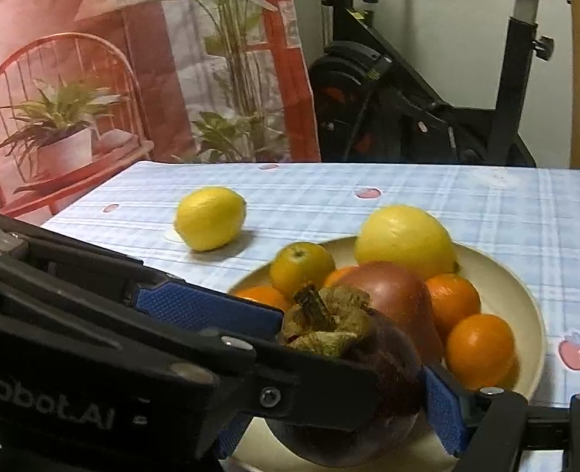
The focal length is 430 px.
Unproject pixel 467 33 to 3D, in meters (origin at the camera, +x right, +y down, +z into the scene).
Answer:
(0.511, -0.612, 1.132)

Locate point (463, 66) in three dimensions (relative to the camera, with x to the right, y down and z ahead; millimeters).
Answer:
(517, -530, 1203)

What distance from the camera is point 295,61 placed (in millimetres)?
1193

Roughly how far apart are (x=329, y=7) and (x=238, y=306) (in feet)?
4.61

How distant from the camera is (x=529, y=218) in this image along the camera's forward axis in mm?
322

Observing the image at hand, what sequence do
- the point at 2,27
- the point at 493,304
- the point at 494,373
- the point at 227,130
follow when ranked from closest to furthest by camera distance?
the point at 494,373
the point at 493,304
the point at 2,27
the point at 227,130

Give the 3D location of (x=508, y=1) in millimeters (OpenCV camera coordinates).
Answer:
(580, -662, 979)

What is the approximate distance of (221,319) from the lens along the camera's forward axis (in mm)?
137

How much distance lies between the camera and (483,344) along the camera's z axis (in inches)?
7.23

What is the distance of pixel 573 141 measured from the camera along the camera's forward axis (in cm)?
46.3

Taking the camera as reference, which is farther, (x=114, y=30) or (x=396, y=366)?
(x=114, y=30)

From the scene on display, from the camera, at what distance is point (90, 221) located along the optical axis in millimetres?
530

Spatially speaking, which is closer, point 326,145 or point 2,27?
point 2,27

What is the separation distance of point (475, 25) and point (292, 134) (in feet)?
2.10

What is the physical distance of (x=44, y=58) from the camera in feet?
2.64

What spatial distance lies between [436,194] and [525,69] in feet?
2.04

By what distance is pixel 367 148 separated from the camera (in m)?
1.31

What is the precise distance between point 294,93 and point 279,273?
3.476 ft

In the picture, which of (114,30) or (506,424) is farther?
(114,30)

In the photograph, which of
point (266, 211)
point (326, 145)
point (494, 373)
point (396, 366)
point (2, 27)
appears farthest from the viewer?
point (326, 145)

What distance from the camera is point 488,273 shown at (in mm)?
245

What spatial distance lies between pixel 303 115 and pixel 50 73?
72.6 cm

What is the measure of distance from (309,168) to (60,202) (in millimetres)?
699
